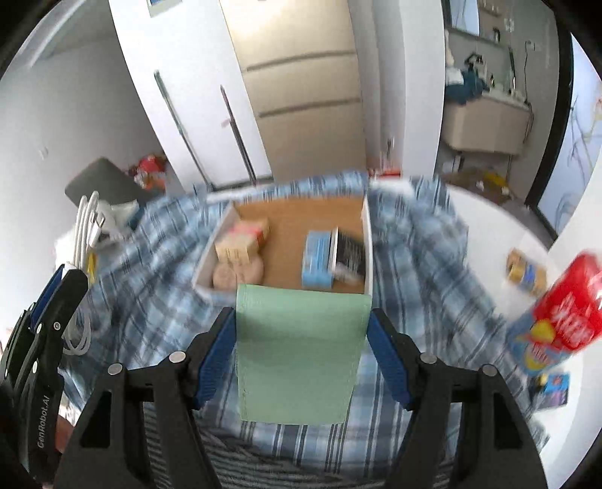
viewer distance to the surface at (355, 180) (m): 0.459
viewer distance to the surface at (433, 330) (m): 0.243
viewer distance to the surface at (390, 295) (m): 0.290
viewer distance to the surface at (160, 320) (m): 0.316
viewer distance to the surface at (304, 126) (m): 1.008
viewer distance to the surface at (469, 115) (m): 0.883
